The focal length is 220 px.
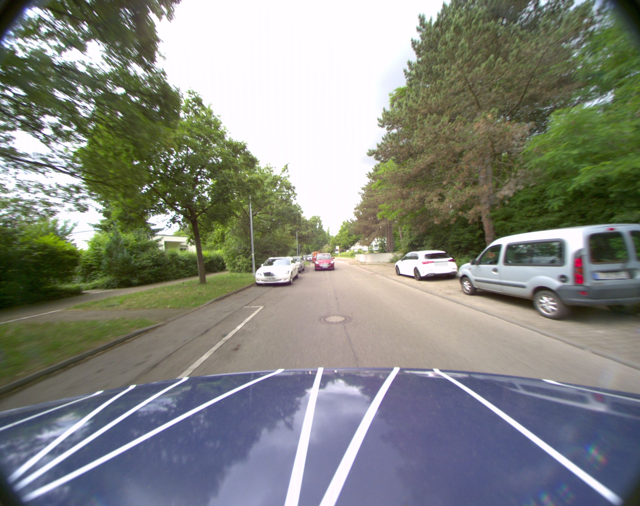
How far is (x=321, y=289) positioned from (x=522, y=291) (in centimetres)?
706

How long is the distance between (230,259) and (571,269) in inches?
735

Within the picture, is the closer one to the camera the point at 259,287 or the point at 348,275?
the point at 259,287

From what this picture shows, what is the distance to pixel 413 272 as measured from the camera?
11.3m

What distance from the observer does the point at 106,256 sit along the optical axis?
1211 centimetres

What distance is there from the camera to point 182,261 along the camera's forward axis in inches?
699

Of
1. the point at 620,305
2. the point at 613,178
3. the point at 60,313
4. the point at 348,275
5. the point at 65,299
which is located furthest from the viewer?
the point at 348,275

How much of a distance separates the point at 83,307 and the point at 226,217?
6.70 meters

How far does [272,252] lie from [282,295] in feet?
42.9

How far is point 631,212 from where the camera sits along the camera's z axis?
6.77m

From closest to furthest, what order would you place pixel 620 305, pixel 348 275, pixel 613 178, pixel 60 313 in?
pixel 620 305, pixel 613 178, pixel 60 313, pixel 348 275

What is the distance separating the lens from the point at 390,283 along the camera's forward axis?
12065 mm

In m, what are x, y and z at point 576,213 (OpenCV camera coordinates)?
(9.63, -1.60, 8.48)

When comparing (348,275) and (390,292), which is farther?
(348,275)

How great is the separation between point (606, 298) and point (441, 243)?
1348cm

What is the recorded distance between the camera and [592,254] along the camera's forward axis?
12.8ft

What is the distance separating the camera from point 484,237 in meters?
14.7

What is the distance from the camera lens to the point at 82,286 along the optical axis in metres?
13.5

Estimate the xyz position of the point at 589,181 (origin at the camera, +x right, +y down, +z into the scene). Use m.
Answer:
(7.05, -1.94, 5.91)

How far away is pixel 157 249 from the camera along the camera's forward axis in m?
17.0

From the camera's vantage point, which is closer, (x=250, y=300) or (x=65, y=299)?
(x=250, y=300)

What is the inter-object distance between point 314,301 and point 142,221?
9.30 meters

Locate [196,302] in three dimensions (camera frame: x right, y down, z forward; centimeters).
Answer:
(-442, 165, 798)
